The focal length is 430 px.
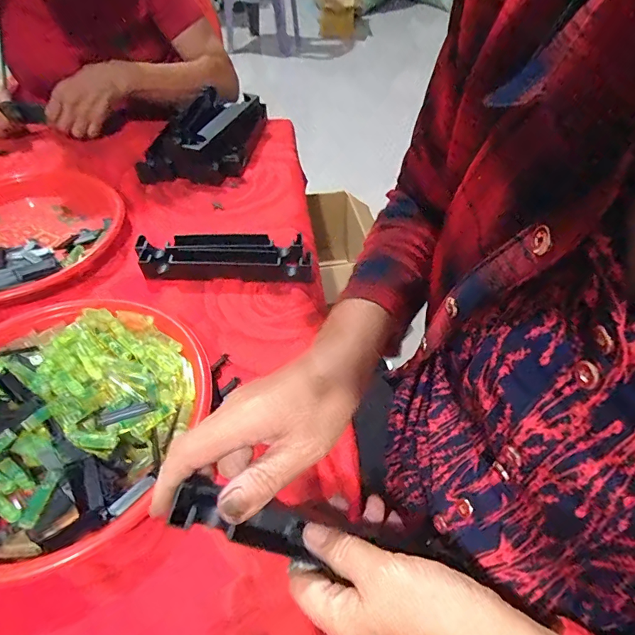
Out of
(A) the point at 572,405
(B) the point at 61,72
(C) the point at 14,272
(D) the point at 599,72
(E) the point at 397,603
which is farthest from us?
(B) the point at 61,72

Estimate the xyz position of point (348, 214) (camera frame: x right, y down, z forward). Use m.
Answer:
(0.091, -0.303, 1.276)

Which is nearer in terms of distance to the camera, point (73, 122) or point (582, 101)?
point (582, 101)

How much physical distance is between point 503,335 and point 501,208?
0.063m

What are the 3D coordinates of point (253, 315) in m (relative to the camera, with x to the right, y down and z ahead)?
(-0.070, -0.002, 0.472)

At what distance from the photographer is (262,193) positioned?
24.93 inches

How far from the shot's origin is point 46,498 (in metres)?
0.324

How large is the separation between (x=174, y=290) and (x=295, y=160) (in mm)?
348

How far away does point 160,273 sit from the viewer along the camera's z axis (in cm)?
49.4

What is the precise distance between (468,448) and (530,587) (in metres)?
0.082

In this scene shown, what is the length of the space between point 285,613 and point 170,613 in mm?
79

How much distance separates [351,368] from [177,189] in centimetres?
47.5

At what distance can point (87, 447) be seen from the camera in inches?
13.60

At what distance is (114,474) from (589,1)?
0.387 metres

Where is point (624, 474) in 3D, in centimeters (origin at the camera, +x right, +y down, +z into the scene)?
(12.5, 6.4, 17.6)

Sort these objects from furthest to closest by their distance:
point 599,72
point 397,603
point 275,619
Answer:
point 275,619 > point 397,603 > point 599,72

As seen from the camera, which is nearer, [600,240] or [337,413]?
[600,240]

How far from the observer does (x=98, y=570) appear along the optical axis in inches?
12.27

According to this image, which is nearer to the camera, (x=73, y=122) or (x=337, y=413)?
(x=337, y=413)

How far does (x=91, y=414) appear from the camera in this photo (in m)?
0.364

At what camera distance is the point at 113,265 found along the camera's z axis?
508 mm

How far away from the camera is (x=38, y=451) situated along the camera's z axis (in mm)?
341

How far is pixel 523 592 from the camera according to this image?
25.1 centimetres
